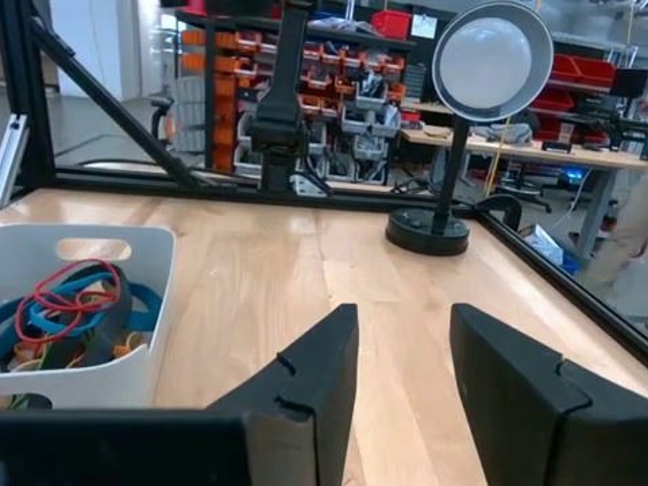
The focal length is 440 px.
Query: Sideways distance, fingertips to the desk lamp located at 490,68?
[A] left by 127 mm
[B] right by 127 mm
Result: [B]
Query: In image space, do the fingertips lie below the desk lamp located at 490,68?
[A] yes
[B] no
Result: [A]
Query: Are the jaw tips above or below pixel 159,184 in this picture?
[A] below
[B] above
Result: [A]
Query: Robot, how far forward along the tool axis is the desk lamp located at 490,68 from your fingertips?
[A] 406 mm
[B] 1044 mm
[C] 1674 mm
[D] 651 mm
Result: [A]
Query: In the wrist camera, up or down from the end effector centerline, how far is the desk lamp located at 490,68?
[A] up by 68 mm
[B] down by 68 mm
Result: [A]
